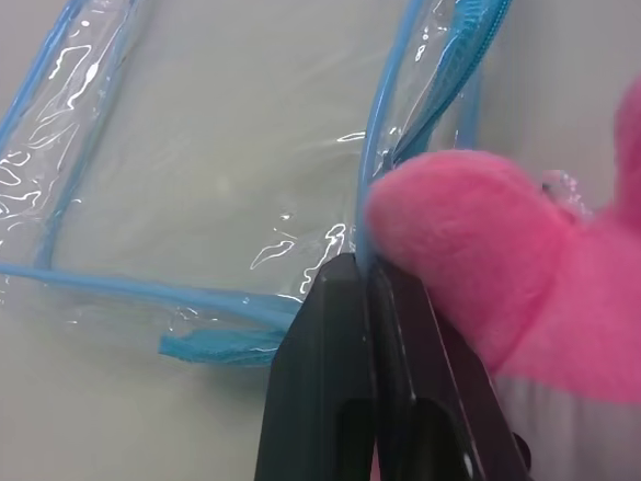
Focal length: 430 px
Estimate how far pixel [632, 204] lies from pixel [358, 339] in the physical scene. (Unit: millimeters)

54

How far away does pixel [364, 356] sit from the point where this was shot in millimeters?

61

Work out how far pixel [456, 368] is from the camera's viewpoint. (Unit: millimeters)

61

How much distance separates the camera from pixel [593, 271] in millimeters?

70

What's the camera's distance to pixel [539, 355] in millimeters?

69

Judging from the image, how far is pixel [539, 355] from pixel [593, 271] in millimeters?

17

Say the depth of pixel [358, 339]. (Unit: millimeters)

62

